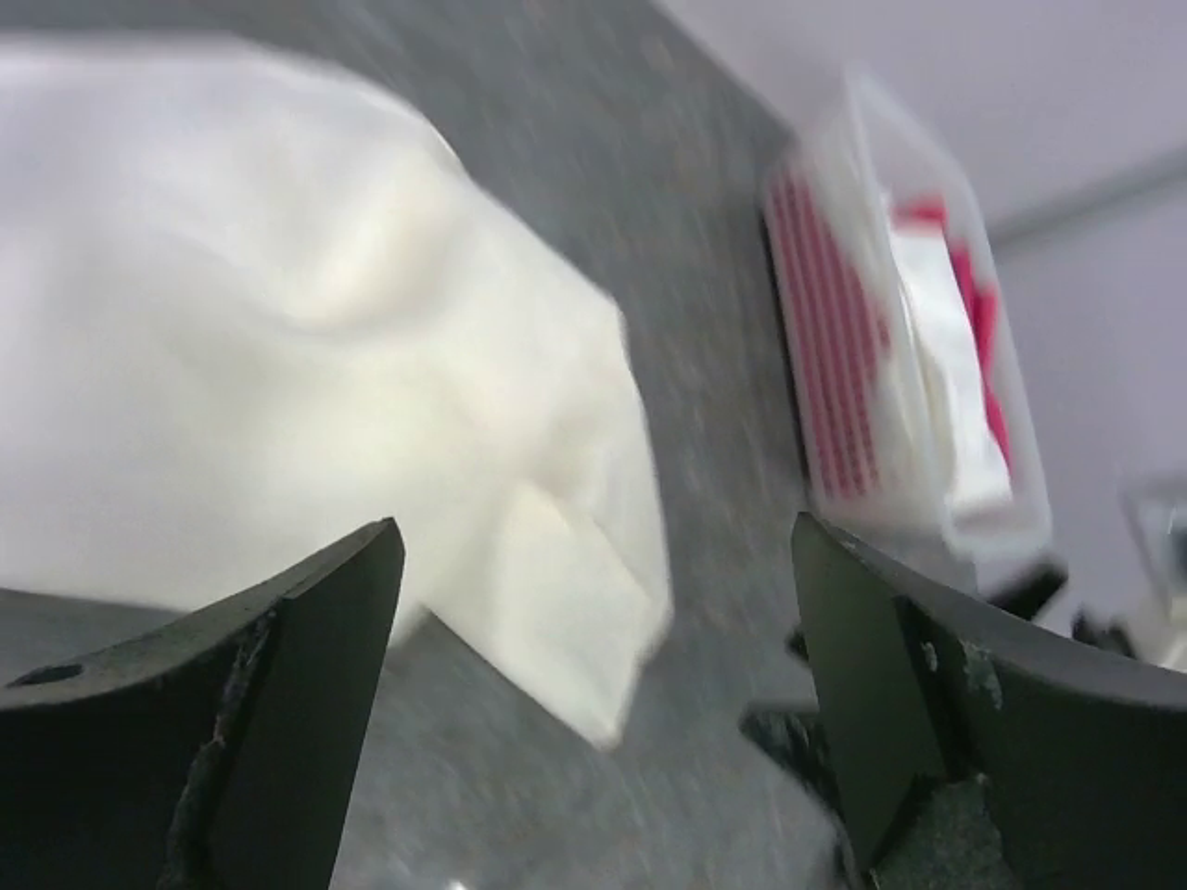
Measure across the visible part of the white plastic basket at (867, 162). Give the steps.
True size ≈ 31.9 cm
Edge pixels: (856, 76), (936, 531)
Size in the image = √((936 − 856)² + (531 − 76)²) = 462 px
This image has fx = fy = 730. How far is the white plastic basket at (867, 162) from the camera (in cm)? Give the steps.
Distance = focal length × true size / size in the image = 730 × 31.9 / 462 = 50.4 cm
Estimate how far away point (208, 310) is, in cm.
23.1
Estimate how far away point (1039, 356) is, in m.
0.800
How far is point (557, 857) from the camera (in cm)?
31.2
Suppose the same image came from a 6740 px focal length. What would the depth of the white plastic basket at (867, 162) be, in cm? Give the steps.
Distance = focal length × true size / size in the image = 6740 × 31.9 / 462 = 465.4 cm
